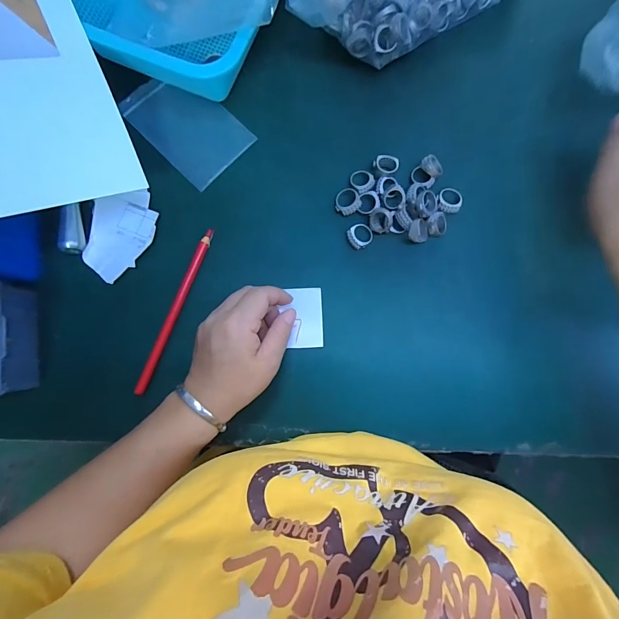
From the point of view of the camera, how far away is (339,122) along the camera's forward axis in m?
0.362

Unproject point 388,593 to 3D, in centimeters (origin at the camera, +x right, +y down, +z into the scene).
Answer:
(3.2, 11.6, 14.3)

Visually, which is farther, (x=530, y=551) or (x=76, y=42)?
(x=76, y=42)

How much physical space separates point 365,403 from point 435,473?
0.365 ft

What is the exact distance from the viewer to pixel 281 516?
17.6 centimetres

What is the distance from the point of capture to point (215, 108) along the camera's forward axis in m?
0.357

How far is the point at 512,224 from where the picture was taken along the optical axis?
347 millimetres

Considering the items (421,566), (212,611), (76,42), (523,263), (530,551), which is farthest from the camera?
(523,263)

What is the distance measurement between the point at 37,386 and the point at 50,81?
25.3 centimetres

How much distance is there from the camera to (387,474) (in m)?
0.221

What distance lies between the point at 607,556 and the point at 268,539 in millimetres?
1236

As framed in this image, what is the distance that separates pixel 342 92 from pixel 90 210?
280 millimetres

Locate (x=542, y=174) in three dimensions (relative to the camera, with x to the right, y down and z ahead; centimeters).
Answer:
(23.3, -13.5, 34.9)

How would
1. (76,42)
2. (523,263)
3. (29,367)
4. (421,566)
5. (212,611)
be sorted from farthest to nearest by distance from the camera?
(523,263)
(29,367)
(76,42)
(421,566)
(212,611)

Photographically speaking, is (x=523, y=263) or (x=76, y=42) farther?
(x=523, y=263)

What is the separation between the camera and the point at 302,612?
14.1 cm

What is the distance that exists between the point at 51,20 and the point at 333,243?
285 mm

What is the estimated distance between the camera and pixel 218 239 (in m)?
0.347

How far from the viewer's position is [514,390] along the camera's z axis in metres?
0.340

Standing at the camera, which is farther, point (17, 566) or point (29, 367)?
point (29, 367)

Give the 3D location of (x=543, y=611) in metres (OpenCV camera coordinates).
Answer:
(0.104, 0.134, 0.156)

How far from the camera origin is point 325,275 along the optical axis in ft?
1.114

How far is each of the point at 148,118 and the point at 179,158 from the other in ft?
0.167
